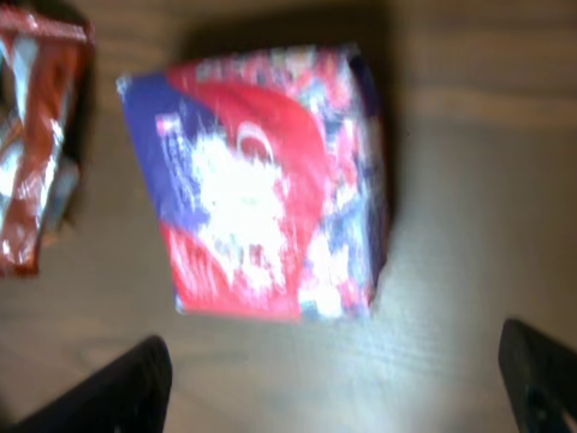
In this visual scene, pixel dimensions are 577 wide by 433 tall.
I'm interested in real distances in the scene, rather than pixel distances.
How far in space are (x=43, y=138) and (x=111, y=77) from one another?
0.177 ft

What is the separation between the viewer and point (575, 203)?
7.28 inches

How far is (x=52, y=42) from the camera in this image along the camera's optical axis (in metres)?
0.234

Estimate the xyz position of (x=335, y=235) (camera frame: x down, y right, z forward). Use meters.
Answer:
(0.008, 0.022, 0.174)

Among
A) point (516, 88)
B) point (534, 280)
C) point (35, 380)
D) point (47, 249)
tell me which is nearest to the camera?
point (516, 88)

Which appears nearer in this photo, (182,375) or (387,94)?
(387,94)

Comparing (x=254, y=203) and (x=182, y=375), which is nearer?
(x=254, y=203)

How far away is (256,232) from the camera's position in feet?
0.609

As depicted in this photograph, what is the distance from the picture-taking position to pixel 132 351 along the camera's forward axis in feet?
0.281

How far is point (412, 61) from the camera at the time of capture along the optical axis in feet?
0.616

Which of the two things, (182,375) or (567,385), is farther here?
(182,375)

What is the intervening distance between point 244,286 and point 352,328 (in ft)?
0.317

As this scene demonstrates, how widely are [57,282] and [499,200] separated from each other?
1.121ft

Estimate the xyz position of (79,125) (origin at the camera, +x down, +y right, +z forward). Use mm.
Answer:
(-61, -138, 272)

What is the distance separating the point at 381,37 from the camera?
0.189 metres

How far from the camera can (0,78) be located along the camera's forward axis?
0.279 metres

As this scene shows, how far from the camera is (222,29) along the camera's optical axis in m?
0.214

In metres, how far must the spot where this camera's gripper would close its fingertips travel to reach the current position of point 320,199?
0.086

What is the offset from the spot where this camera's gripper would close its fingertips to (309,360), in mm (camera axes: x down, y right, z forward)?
(70, 8, 188)

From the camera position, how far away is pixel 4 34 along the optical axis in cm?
23.3

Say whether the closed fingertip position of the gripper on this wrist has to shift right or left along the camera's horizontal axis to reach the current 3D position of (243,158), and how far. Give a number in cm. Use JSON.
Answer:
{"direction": "left", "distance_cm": 2.7}

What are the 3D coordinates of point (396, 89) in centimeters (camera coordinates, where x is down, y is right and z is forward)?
(-6.5, 5.5, 19.5)

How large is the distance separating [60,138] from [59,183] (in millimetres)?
39

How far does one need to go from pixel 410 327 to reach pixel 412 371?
3.6cm

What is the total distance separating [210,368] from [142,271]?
9.6 centimetres

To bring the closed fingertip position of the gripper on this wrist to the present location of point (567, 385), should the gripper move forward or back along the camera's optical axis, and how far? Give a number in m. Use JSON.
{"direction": "back", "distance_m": 0.030}

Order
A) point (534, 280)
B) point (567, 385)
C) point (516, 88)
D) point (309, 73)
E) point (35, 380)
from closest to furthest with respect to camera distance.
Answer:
point (567, 385) → point (309, 73) → point (516, 88) → point (534, 280) → point (35, 380)
